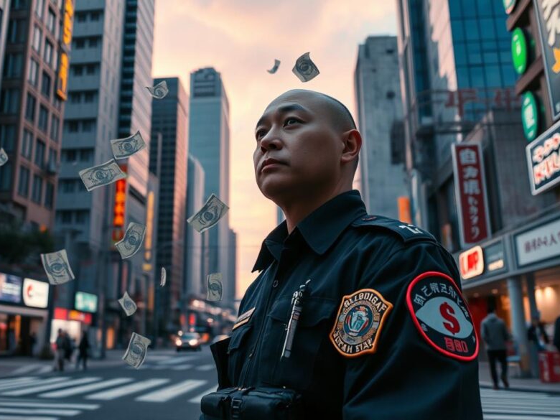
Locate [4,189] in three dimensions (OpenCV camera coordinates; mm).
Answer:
(-19134, -1398, 32916)

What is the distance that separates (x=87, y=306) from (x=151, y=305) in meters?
29.1

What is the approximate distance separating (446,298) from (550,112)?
19.3 metres

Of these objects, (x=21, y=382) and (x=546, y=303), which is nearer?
(x=21, y=382)

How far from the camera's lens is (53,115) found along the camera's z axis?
38157 millimetres

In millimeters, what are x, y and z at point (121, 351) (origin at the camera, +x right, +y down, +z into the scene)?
(-15342, 13707, 46656)

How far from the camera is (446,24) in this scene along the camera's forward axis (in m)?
36.5

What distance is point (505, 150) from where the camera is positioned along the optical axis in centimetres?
2285

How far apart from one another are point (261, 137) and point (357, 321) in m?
0.93

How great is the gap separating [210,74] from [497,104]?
2372 centimetres

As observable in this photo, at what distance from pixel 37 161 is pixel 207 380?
2704cm

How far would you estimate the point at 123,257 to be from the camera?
299cm

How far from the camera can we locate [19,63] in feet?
111

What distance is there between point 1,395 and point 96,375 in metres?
6.73

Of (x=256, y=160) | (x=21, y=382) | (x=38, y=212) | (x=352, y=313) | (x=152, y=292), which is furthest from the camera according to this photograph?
(x=152, y=292)

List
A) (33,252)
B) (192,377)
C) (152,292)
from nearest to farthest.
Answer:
(192,377) < (33,252) < (152,292)

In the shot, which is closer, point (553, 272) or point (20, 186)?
point (553, 272)

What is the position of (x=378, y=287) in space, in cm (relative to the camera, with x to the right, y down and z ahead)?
(24, 19, 125)

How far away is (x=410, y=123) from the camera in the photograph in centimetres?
3475

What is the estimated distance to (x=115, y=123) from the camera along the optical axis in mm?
55818

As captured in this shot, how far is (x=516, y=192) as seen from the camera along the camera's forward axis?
74.1ft

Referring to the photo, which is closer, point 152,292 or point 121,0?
point 121,0

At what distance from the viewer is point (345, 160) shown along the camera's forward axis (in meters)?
1.76
